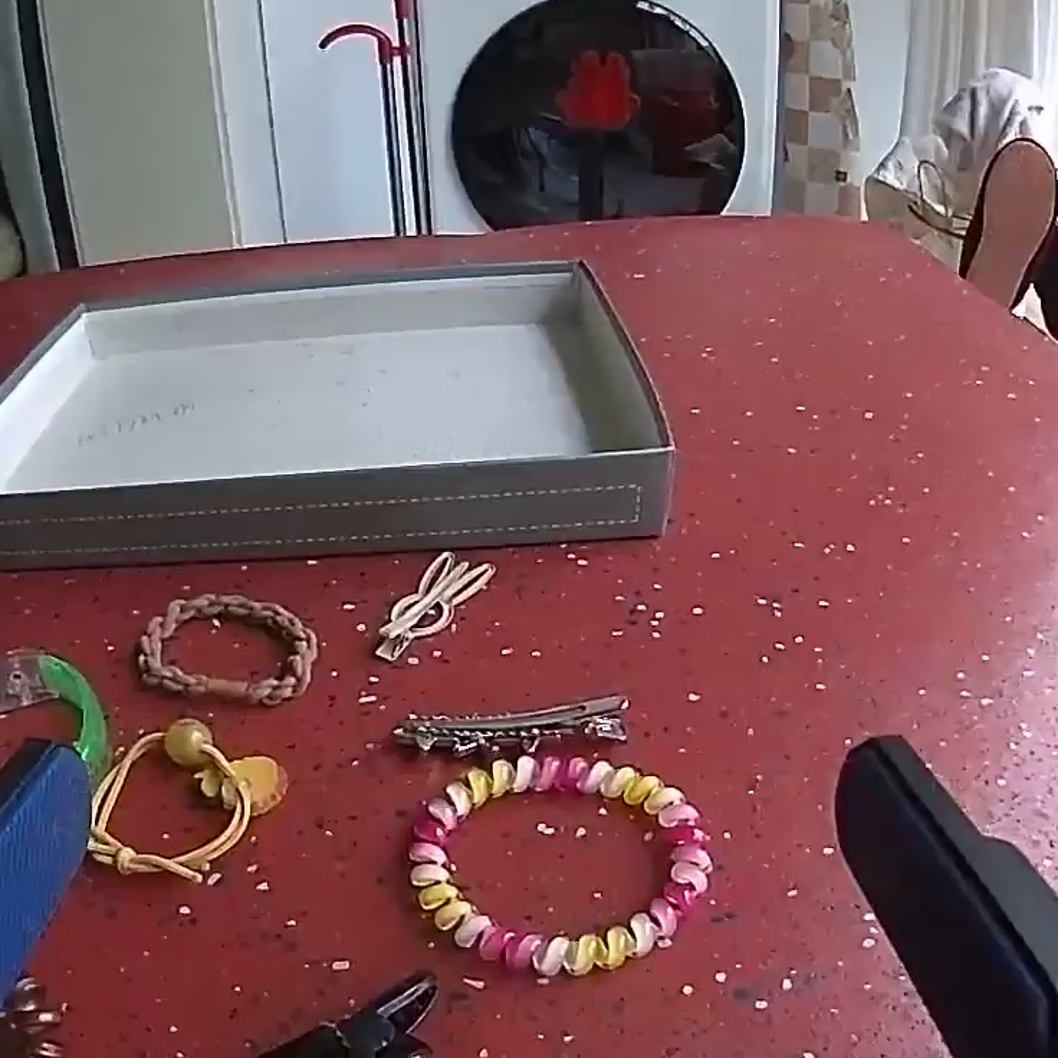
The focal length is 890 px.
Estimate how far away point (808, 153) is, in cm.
142.9
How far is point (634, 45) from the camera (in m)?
1.295
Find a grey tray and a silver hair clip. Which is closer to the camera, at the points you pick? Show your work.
Grey tray: pixel (470, 404), depth ≈ 40.8 cm
Silver hair clip: pixel (463, 735), depth ≈ 23.7 cm
Compare the depths: 23.7 < 40.8
Closer: silver hair clip
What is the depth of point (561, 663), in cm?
26.7
